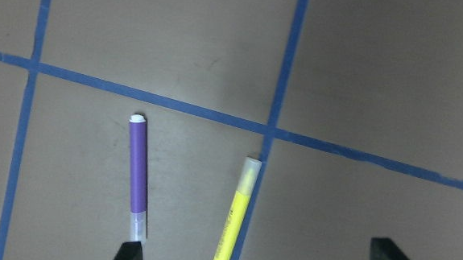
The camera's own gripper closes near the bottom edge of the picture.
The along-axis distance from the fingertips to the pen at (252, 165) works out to 21.1 cm.
